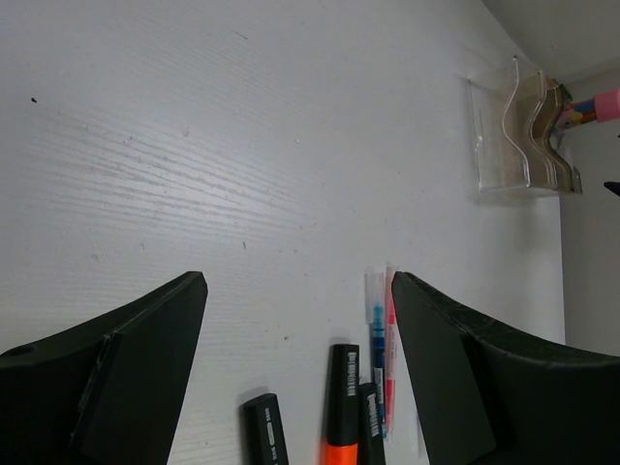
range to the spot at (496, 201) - 52.0 cm
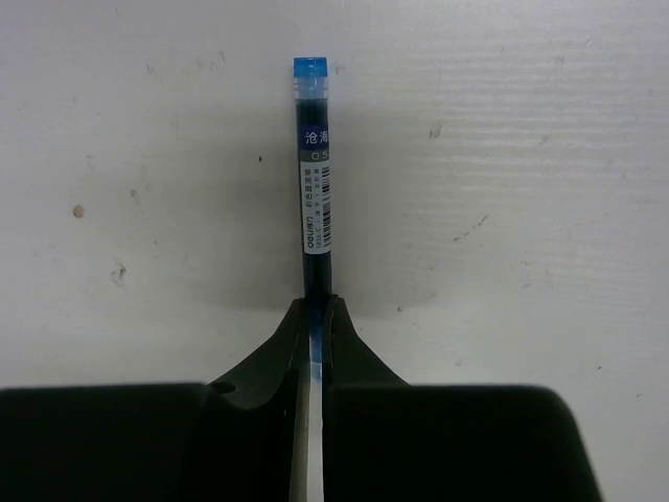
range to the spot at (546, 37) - 11.1 cm
